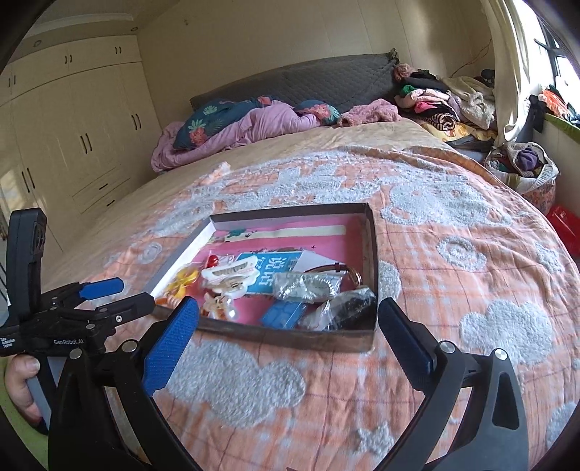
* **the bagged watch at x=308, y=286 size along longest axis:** 3 inches
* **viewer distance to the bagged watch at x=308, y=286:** 9 inches
